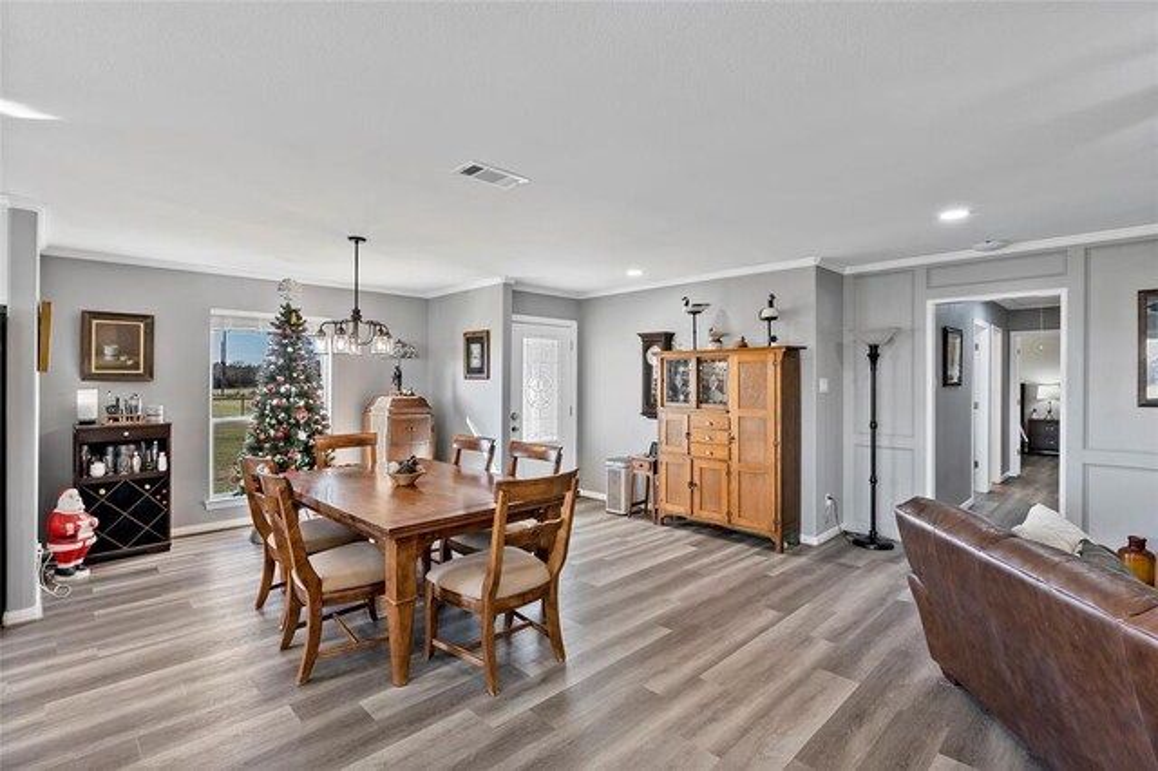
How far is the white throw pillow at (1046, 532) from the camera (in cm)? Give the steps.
Edge pixels: (1024, 518), (1082, 549)
True size ≈ 31.3 cm
Size in the image = sqrt((1082 - 1024)^2 + (549 - 518)^2) = 66 px
Focal length ≈ 580 px
Distance = focal length * true size / size in the image = 580 * 31.3 / 66 = 275.1 cm
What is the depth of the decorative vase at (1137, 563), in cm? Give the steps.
Edge pixels: (1121, 547), (1155, 585)
True size ≈ 25.7 cm
Size in the image = sqrt((1155 - 1121)^2 + (585 - 547)^2) = 51 px
Distance = focal length * true size / size in the image = 580 * 25.7 / 51 = 292.3 cm
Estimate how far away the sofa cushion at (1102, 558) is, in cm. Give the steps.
Edge pixels: (1079, 555), (1133, 575)
True size ≈ 26.8 cm
Size in the image = sqrt((1133 - 1079)^2 + (575 - 555)^2) = 58 px
Distance = focal length * true size / size in the image = 580 * 26.8 / 58 = 268.0 cm
